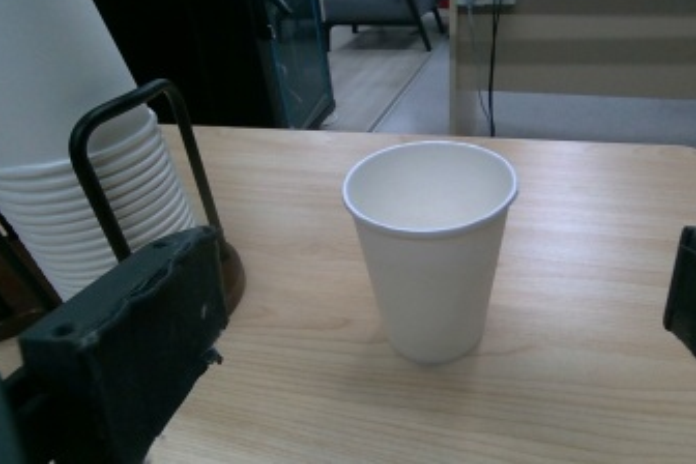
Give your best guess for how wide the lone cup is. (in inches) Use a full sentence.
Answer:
For the lone cup, the width is 2.4 inches.
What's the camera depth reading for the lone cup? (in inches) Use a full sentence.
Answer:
The distance from the camera to the lone cup is 6.7 inches.
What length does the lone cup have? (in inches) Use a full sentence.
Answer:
At its longest, the lone cup measures roughly 4.2 inches.
